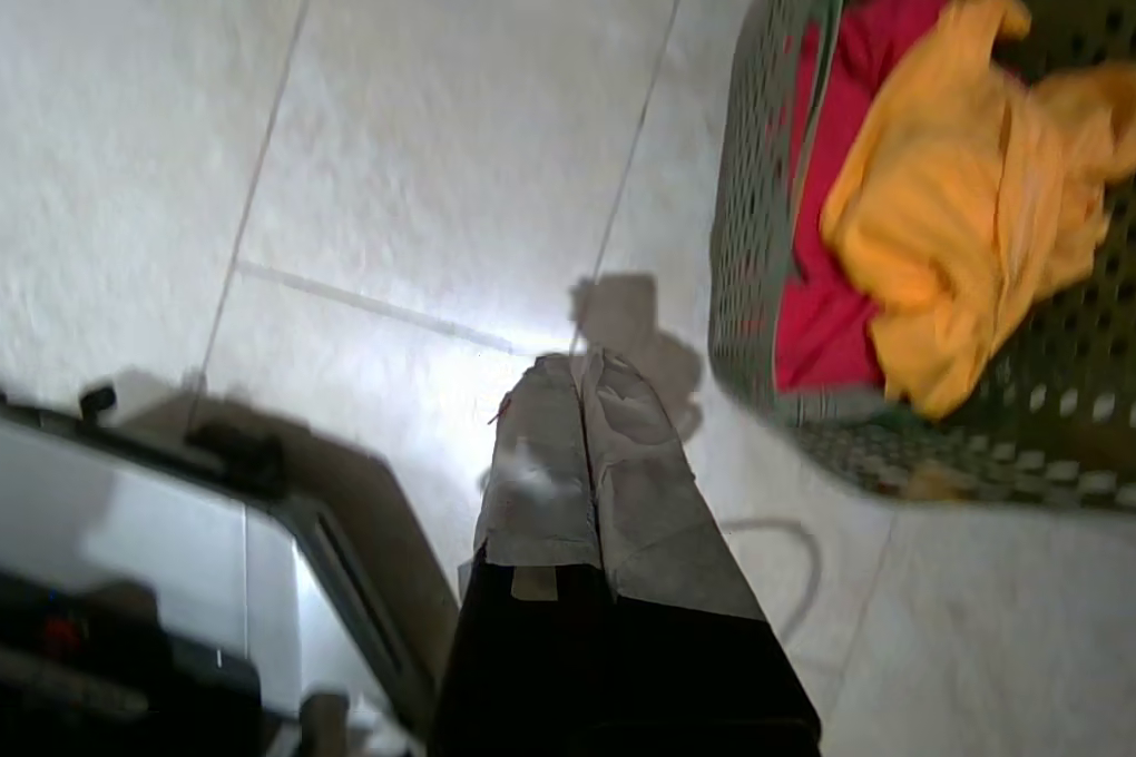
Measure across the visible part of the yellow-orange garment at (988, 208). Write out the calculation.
Real size ~ 18.8 cm
Opposite edges: (860, 132), (1090, 270)
Size in the image = sqrt((1090 - 860)**2 + (270 - 132)**2) = 268 px
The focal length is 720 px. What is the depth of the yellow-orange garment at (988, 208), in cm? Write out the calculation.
Distance from the camera = focal length * real size / size in the image = 720 * 18.8 / 268 = 50.5 cm
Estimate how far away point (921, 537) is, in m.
0.684
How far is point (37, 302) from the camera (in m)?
0.730
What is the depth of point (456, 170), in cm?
69.9
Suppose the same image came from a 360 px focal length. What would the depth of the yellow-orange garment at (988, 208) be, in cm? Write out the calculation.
Distance from the camera = focal length * real size / size in the image = 360 * 18.8 / 268 = 25.3 cm
